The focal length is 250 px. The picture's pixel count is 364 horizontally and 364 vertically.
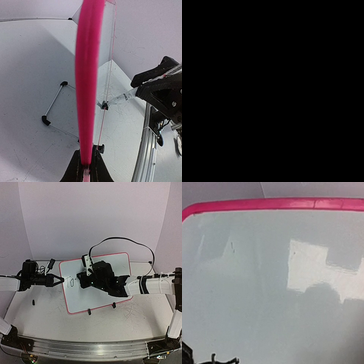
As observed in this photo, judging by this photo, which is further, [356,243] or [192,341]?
[192,341]

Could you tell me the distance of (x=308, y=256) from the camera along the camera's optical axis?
0.116 m

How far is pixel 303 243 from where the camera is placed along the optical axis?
4.57 inches

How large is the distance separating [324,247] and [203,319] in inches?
3.36

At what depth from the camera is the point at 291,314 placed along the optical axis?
0.405 ft

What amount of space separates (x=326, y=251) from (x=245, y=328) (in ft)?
0.202

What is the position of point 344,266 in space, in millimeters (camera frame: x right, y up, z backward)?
(31, 3, -109)

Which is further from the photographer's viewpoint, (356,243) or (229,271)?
(229,271)

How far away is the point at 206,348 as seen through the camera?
0.498ft

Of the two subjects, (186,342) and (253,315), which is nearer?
(253,315)

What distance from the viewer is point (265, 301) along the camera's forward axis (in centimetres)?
12.9

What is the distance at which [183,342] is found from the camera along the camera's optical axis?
160mm

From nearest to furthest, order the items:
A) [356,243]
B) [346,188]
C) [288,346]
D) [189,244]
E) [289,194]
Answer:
[356,243], [288,346], [189,244], [346,188], [289,194]

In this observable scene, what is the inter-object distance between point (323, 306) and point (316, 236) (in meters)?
0.033

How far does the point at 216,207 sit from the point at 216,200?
0.557 meters

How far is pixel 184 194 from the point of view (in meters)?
0.577

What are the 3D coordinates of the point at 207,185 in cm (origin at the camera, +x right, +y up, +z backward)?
(-16.9, 22.8, -61.7)

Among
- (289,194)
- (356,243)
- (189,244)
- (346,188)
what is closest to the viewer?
(356,243)

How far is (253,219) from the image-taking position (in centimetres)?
12.6

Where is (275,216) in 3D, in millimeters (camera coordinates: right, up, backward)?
(1, 27, -121)

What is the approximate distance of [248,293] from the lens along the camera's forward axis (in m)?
0.134

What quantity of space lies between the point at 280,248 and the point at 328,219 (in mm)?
27

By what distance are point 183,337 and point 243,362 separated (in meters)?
0.048
